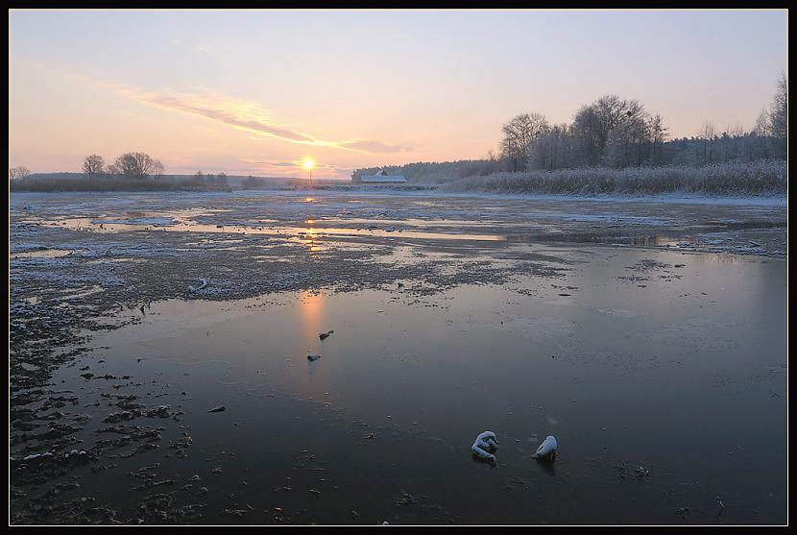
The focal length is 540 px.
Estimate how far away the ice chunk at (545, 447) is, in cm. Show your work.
Opposite edges: (533, 454), (556, 454)
True size ≈ 17.1 cm
Size in pixels = 556 − 533 = 23 px
Depth = focal length × true size / size in pixels = 540 × 17.1 / 23 = 401.5 cm
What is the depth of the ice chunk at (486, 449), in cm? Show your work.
Opposite edges: (488, 430), (488, 463)
True size ≈ 23.9 cm
Size in pixels = 463 − 430 = 33 px
Depth = focal length × true size / size in pixels = 540 × 23.9 / 33 = 391.1 cm
